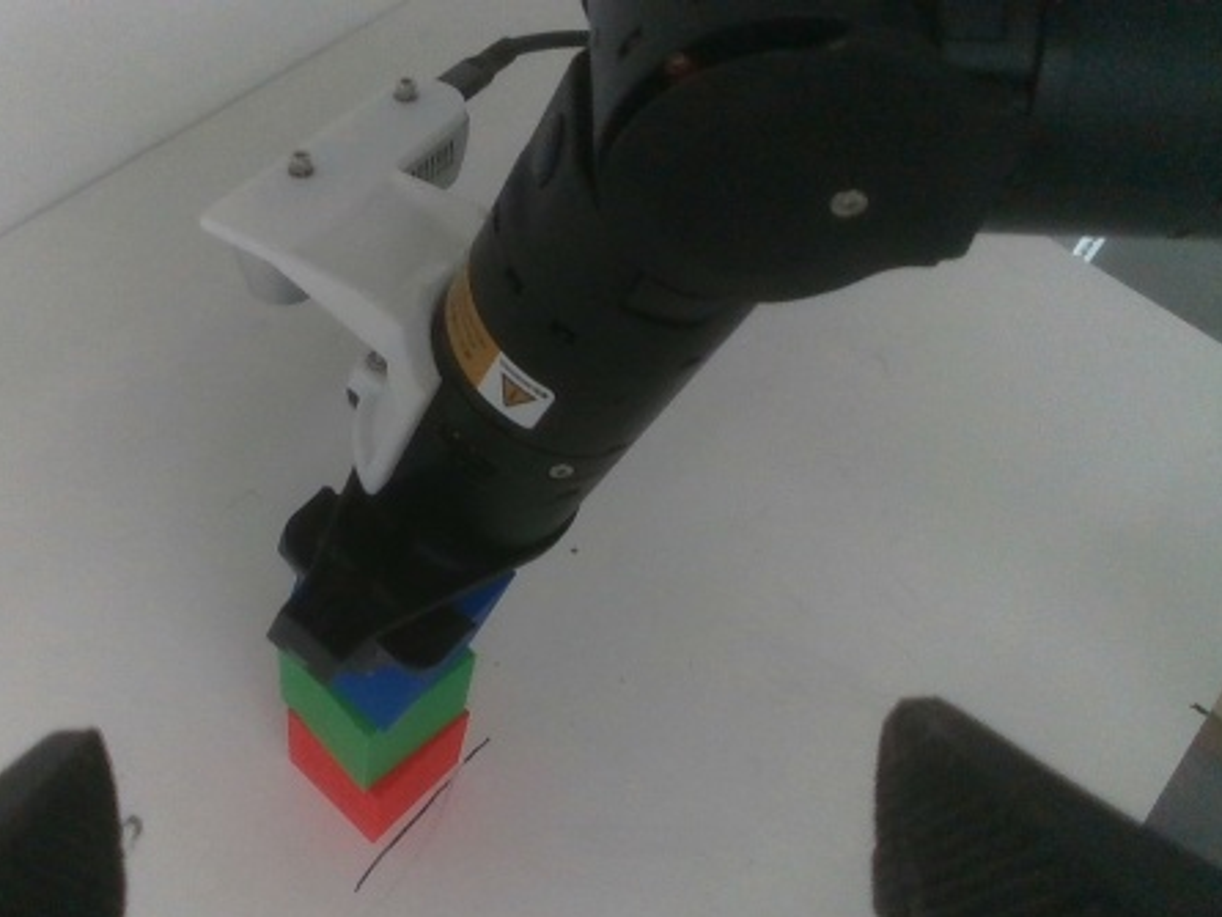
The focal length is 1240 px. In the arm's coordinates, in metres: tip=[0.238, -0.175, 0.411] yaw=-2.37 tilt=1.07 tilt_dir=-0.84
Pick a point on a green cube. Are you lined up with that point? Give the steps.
Green cube: at (380, 745)
Where the gripper would land if lowered vertically: below the picture
Error right in the picture: about -0.018 m
Error up in the picture: about 0.152 m
Picture right, in the arm's axes = (cos(yaw), sin(yaw)) = (cos(-2.37), sin(-2.37)) = (-0.717, -0.697)
Picture up, in the arm's axes = (-sin(yaw), cos(yaw)) = (0.697, -0.717)
Move = error right * picture right + error up * picture up = -0.018 * (-0.717, -0.697) + 0.152 * (0.697, -0.717) = (0.119, -0.096) m
New position = tip + move = (0.238, -0.175) + (0.119, -0.096) = (0.357, -0.271) m
Length of the move = sqrt(0.119^2 + (-0.096)^2) = 0.153 m
Lined up (within 0.02 m)? 0.153 >= 0.02, so no
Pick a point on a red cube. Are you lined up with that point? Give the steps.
Red cube: at (377, 808)
Where the gripper would land if lowered vertically: below the picture
Error right in the picture: about -0.020 m
Error up in the picture: about 0.155 m
Picture right, in the arm's axes = (cos(yaw), sin(yaw)) = (cos(-2.37), sin(-2.37)) = (-0.717, -0.697)
Picture up, in the arm's axes = (-sin(yaw), cos(yaw)) = (0.697, -0.717)
Move = error right * picture right + error up * picture up = -0.020 * (-0.717, -0.697) + 0.155 * (0.697, -0.717) = (0.122, -0.097) m
New position = tip + move = (0.238, -0.175) + (0.122, -0.097) = (0.360, -0.272) m
Length of the move = sqrt(0.122^2 + (-0.097)^2) = 0.156 m
Lined up (within 0.02 m)? 0.156 >= 0.02, so no
